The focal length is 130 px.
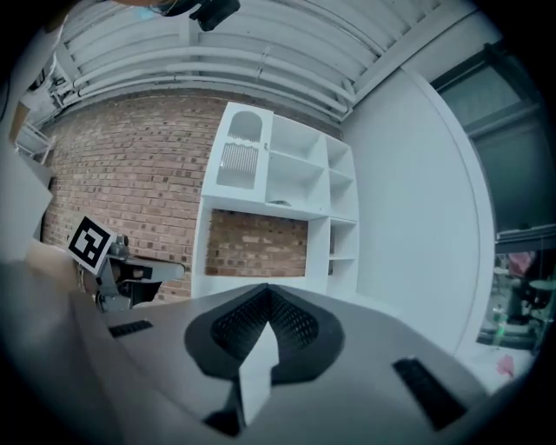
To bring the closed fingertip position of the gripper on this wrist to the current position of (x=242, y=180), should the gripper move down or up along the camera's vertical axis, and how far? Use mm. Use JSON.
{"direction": "up", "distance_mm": 296}

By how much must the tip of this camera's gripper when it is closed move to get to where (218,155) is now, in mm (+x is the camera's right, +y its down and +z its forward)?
(-261, -381, 466)

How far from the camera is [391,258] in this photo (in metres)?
0.751

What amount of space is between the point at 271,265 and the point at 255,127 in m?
0.908

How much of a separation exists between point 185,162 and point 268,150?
61.8 centimetres

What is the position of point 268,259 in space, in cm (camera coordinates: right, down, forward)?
(-3.8, 26.3, 90.9)

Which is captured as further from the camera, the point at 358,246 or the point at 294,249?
the point at 294,249

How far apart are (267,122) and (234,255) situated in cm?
86.3

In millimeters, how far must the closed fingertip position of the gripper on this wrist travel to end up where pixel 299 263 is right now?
936

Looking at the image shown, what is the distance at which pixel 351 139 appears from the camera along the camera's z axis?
1.185m

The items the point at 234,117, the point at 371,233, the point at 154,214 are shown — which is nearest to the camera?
the point at 234,117

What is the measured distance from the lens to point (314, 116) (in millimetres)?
1231

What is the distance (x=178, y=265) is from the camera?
0.194 metres

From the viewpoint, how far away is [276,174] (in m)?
0.891

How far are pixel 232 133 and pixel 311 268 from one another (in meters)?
0.968

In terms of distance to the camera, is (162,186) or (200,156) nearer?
(162,186)

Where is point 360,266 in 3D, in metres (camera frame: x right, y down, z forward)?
(0.756, 0.385, 0.992)

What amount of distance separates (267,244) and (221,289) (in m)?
0.420

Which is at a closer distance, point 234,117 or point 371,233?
point 234,117

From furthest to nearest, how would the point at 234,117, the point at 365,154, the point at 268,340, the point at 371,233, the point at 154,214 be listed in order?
the point at 365,154, the point at 371,233, the point at 154,214, the point at 234,117, the point at 268,340

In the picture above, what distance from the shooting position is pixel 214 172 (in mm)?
560

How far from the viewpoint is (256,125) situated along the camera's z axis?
2.214 feet

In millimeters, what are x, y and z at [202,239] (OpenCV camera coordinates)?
(-359, 87, 620)

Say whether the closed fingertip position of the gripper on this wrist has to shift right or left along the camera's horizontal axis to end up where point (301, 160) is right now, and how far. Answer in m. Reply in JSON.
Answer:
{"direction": "right", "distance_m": 0.171}

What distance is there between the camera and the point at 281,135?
2.822 feet

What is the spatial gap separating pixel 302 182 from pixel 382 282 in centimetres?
98.8

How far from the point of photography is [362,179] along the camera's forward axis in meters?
1.055
